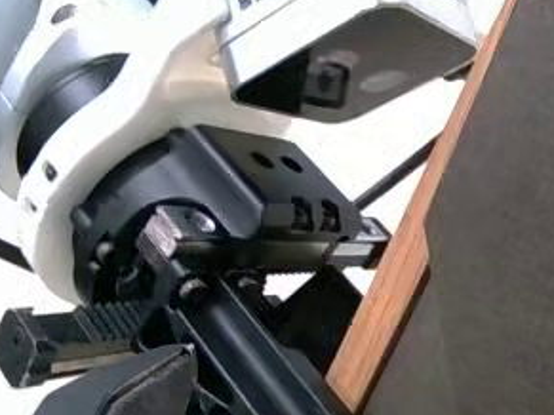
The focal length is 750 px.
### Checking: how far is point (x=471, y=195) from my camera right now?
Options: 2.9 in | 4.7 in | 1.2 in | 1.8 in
4.7 in

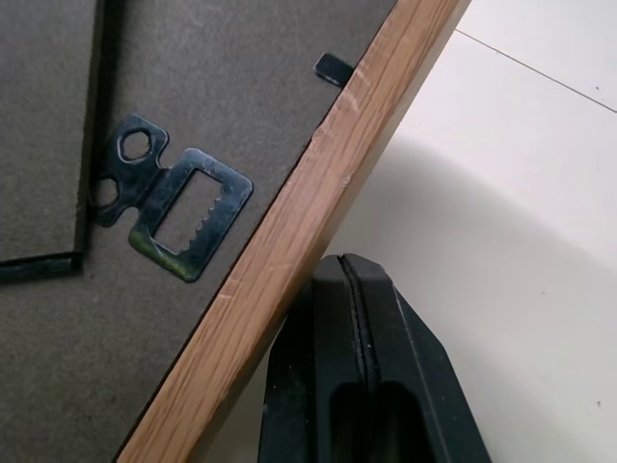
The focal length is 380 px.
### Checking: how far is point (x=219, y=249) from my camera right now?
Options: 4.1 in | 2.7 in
2.7 in

